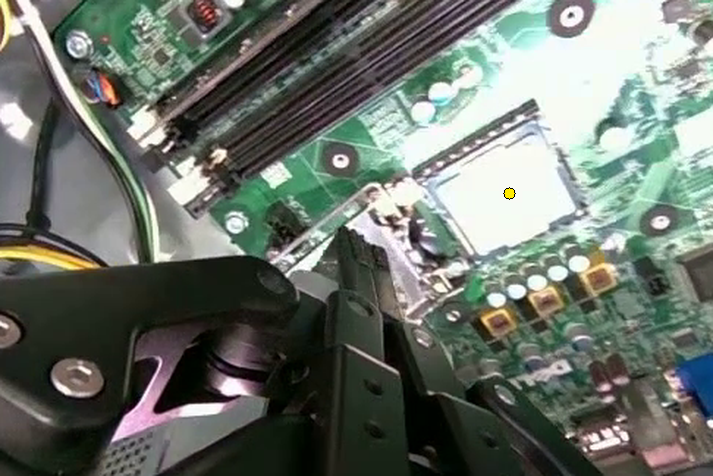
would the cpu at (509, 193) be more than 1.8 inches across No
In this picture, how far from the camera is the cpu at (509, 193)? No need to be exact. 7 inches
